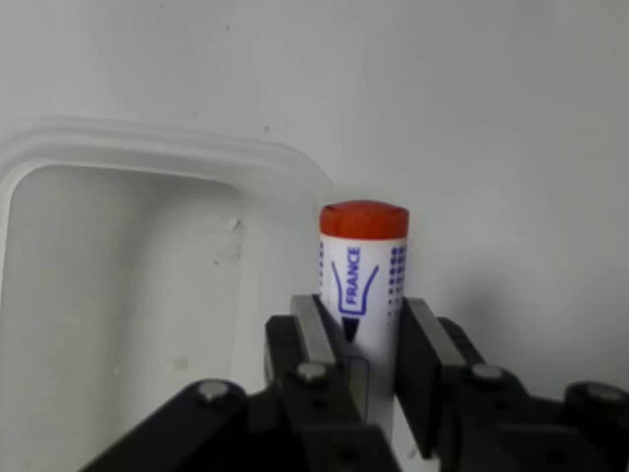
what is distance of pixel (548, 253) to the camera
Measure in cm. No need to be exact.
32
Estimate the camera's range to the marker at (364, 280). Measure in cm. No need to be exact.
16
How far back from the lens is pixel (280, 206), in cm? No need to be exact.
26
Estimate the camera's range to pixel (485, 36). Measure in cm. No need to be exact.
29
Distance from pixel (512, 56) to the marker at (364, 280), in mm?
169
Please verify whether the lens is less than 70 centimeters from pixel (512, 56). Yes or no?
yes
